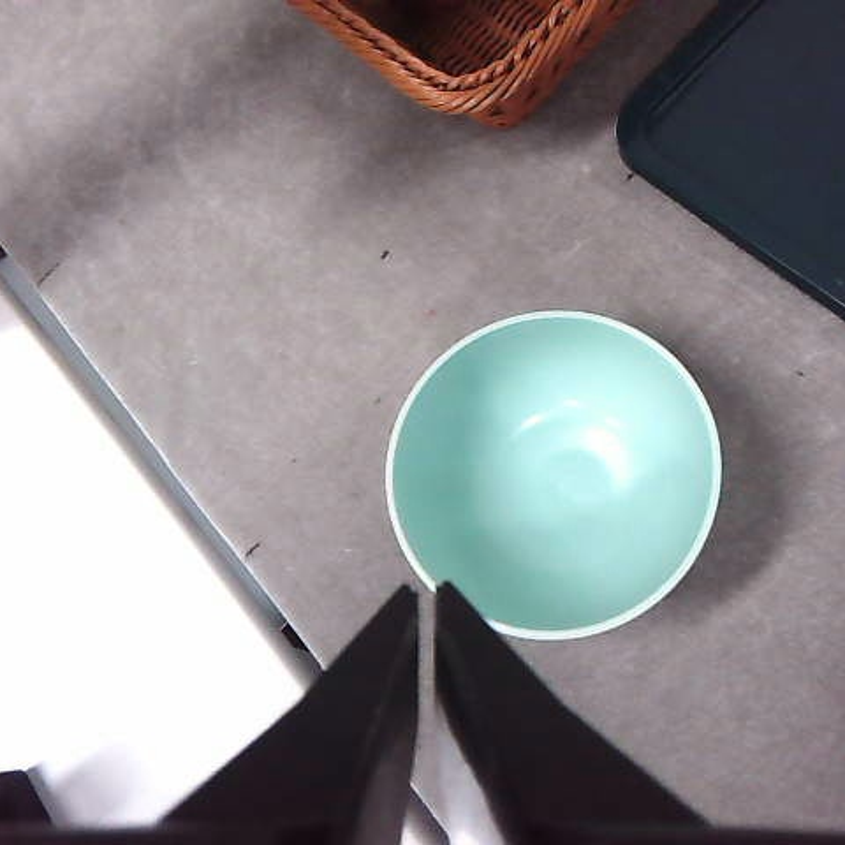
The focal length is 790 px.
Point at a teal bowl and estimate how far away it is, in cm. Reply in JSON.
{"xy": [555, 462], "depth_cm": 32.9}
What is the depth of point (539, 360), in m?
0.312
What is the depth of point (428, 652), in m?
0.332
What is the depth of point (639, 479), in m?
0.313
